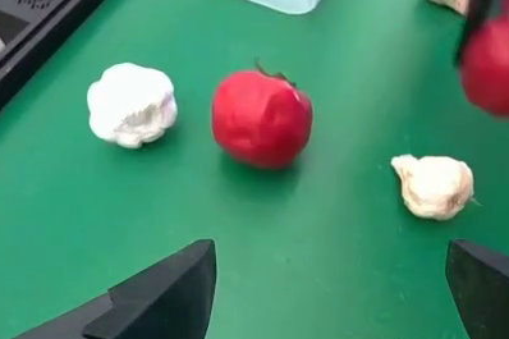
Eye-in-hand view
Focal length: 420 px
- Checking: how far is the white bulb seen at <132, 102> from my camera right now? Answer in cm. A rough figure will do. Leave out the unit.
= 28
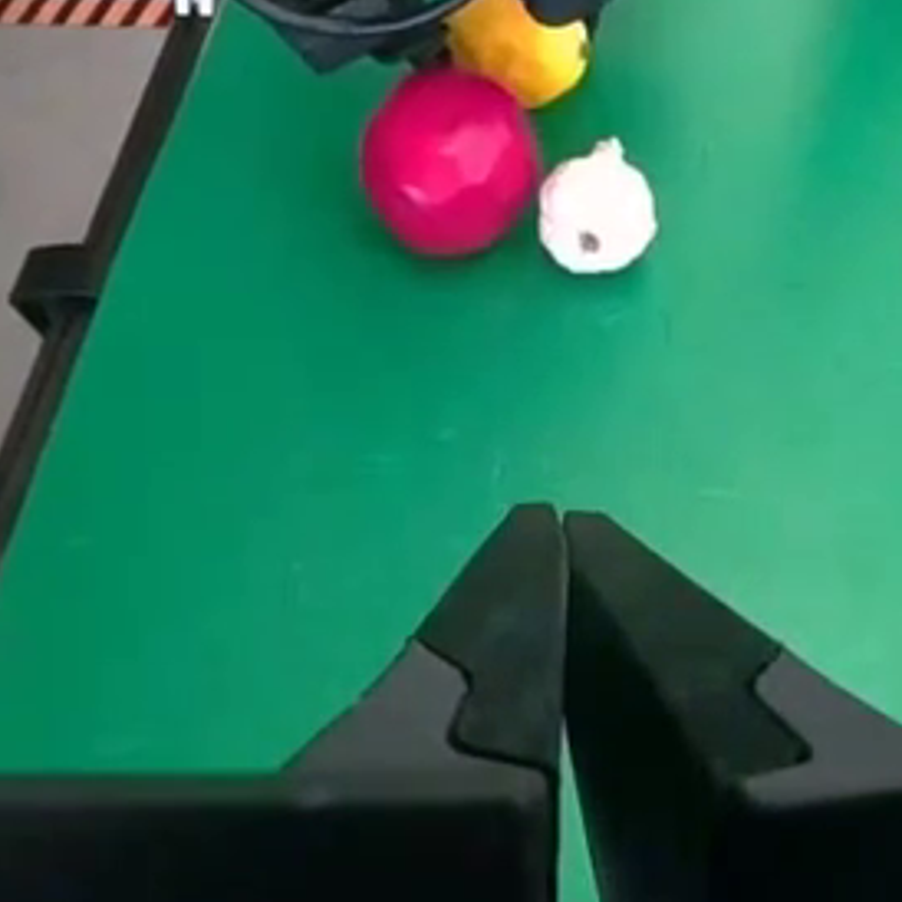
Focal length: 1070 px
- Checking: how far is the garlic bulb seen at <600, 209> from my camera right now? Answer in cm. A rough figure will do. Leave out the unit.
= 38
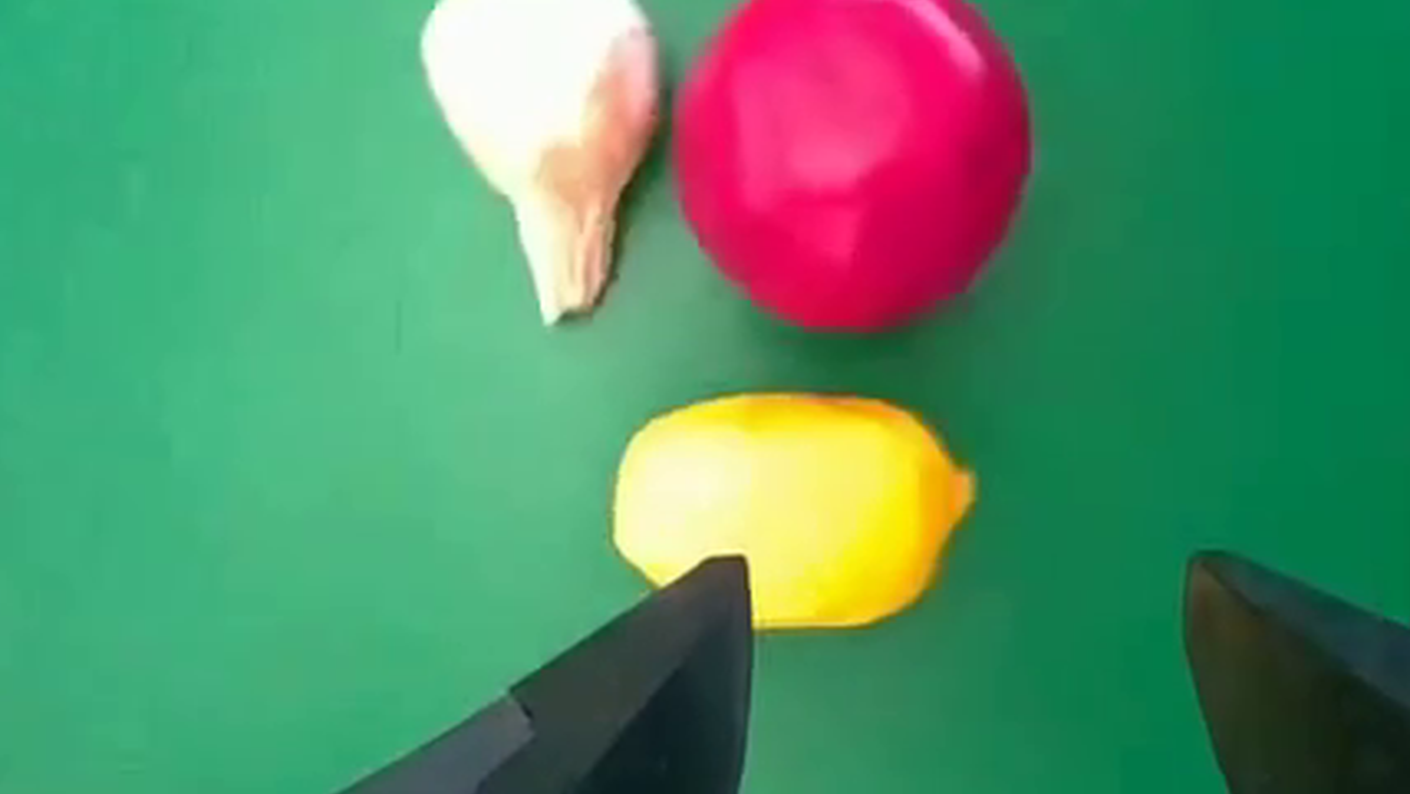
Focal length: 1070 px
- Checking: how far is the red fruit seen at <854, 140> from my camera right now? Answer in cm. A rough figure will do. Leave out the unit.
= 18
